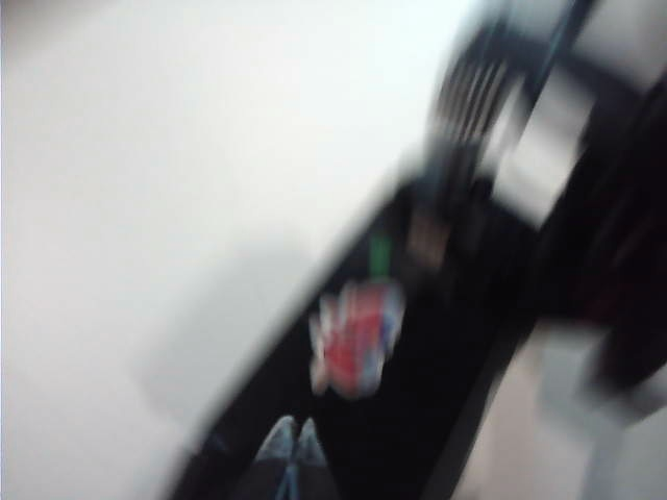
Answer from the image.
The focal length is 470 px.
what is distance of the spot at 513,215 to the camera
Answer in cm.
It's roughly 21.8 cm from the lens.
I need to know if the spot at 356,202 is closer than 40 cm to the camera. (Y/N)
Y
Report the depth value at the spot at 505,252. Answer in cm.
Its depth is about 21.5 cm.
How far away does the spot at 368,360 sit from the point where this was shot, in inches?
About 7.4 in.
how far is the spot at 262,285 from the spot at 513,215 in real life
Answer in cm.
Close to 12.0 cm.
